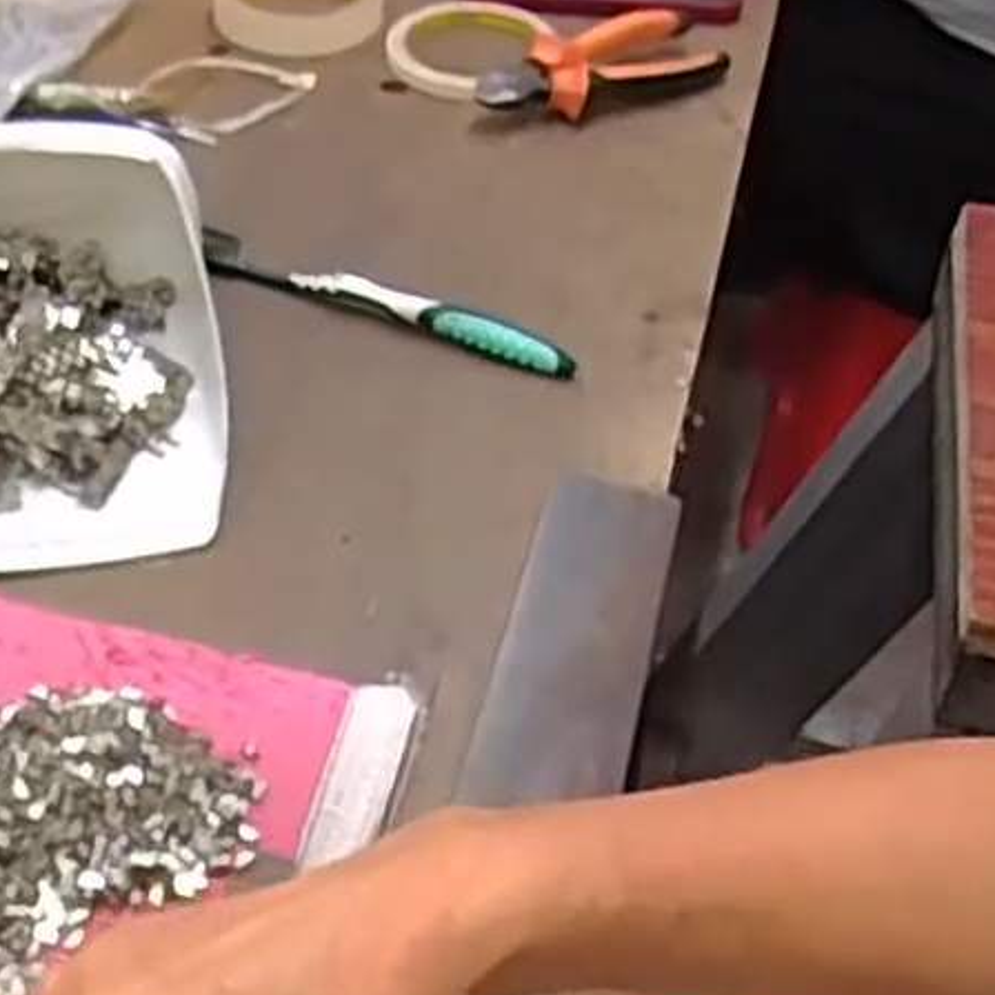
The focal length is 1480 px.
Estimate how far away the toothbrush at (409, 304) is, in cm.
64.2
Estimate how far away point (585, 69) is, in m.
0.78
